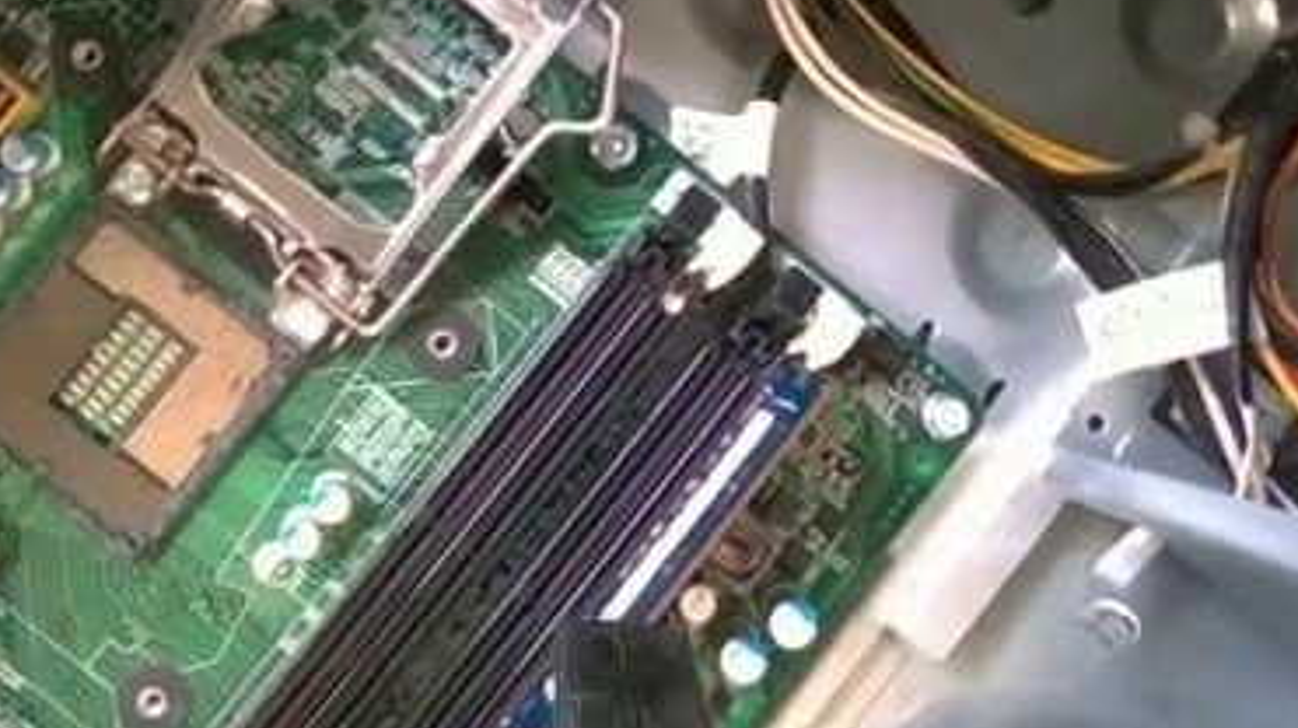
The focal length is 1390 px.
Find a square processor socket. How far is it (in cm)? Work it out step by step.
Location: (124, 372)
Opposite edges: (21, 302), (219, 458)
Size in pixels = sqrt((219 - 21)^2 + (458 - 302)^2) = 252 px
Actual size: about 4.0 cm
Depth = focal length * actual size / size in pixels = 1390 * 4.0 / 252 = 22.1 cm
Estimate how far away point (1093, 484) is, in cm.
21.7
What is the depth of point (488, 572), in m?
0.222
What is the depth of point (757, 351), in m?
0.218
